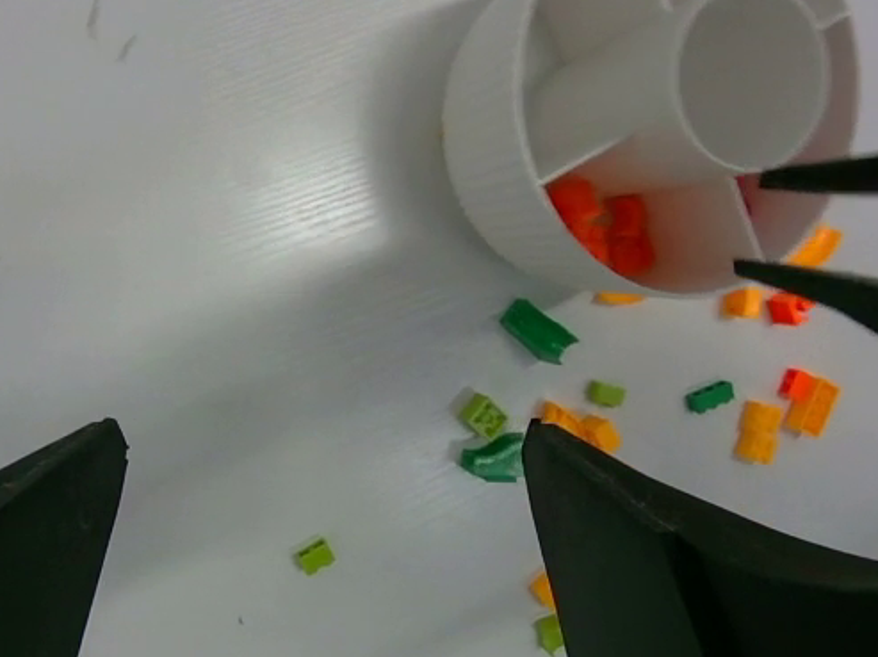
> How much more must the gripper move forward for its fingers to be level with the green brick at pixel (x=485, y=421) (millimetres)?
110 millimetres
> Where is the green brick at pixel (x=485, y=421) left-right relative to the gripper fingers, and how far (millimetres)?
right by 72 millimetres
